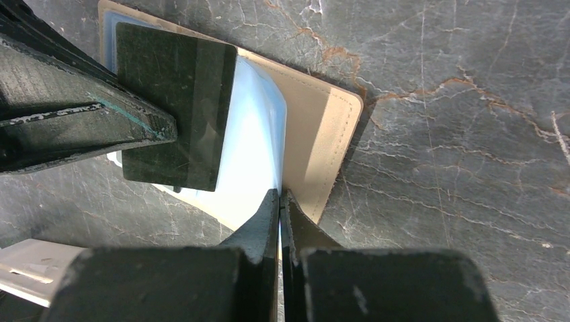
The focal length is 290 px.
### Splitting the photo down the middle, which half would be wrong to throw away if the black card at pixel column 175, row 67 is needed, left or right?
left

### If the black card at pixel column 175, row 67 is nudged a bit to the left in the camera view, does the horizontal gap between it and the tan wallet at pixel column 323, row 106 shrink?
no

